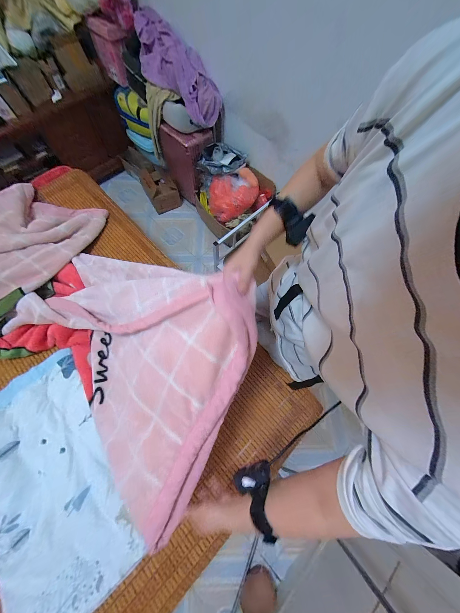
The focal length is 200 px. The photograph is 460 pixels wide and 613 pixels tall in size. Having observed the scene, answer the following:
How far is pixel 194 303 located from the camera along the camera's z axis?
48.9 cm

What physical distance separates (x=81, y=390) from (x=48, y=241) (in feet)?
2.278

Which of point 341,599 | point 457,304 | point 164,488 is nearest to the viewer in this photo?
point 457,304

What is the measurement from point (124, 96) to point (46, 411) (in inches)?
74.31

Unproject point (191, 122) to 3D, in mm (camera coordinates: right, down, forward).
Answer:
(-225, -1081, 1191)

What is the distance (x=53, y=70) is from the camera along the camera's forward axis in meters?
1.294

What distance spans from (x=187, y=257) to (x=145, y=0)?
1.342m

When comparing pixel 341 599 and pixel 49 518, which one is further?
pixel 341 599

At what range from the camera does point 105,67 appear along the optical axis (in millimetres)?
1277

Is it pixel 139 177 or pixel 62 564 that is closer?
pixel 62 564

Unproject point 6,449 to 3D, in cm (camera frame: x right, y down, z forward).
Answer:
(-69.3, 44.5, 62.8)

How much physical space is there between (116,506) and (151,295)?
0.632 metres

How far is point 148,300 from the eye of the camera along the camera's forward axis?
0.590m

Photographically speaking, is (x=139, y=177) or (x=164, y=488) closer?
(x=164, y=488)

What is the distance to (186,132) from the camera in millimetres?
1240

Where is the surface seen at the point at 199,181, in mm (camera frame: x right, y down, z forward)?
(-213, -861, 1396)

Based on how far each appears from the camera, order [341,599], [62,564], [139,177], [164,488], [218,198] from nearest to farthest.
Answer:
[164,488] → [62,564] → [341,599] → [218,198] → [139,177]

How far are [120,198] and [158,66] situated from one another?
2.891ft

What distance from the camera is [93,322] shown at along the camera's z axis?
2.283ft

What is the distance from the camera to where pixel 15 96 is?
1.213 m

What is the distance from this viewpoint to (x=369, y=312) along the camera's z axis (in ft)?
0.716

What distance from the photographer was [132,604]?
57.9 centimetres

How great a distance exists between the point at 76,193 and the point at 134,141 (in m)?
0.829
